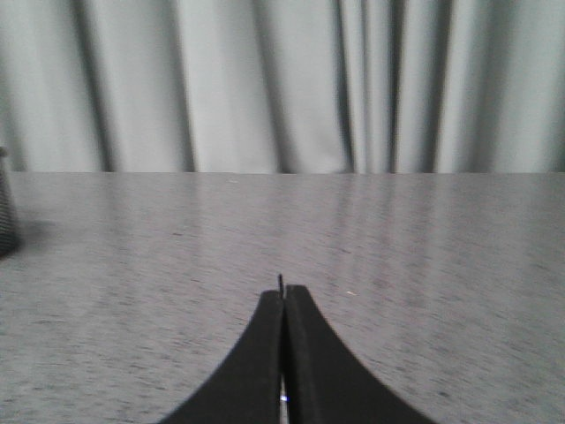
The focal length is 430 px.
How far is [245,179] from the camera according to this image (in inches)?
24.48

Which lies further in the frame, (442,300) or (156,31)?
(156,31)

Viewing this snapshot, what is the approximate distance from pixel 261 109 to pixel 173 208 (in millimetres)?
213

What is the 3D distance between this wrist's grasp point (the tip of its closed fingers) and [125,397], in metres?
0.167

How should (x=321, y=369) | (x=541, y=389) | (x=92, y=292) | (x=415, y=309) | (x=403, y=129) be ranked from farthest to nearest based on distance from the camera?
(x=403, y=129), (x=92, y=292), (x=415, y=309), (x=541, y=389), (x=321, y=369)

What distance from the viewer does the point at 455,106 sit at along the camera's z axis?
58.3 centimetres

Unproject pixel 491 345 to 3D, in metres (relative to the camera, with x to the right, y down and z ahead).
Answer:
(0.124, 0.086, 0.264)

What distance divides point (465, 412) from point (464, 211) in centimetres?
28.8

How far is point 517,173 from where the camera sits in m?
0.593

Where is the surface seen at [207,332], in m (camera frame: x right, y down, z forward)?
(-0.052, 0.086, 0.289)

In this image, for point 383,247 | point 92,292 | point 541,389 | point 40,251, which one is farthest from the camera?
point 40,251

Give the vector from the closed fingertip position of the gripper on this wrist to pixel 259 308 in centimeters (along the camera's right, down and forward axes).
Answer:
(-0.7, -0.7, -1.7)

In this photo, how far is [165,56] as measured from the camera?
64.8 centimetres

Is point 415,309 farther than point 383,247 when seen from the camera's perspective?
No

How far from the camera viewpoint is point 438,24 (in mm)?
563

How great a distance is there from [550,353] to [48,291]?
356 mm

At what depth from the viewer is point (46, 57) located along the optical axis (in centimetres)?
64.4

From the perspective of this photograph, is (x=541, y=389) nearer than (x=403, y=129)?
Yes

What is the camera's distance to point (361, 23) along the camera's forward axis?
1.884ft

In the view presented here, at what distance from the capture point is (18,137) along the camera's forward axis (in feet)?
2.422

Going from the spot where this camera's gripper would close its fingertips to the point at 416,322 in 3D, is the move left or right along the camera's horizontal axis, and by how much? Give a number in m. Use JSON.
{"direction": "right", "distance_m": 0.086}

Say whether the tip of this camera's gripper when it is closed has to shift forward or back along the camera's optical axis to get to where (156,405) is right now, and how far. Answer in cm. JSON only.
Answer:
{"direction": "forward", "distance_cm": 11.5}

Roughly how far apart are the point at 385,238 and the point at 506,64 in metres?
0.323

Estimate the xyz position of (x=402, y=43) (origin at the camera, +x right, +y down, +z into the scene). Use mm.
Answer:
(156, -213, 582)

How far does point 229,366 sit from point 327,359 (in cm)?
1.8

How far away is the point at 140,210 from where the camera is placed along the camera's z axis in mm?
520

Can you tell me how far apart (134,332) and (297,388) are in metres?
0.246
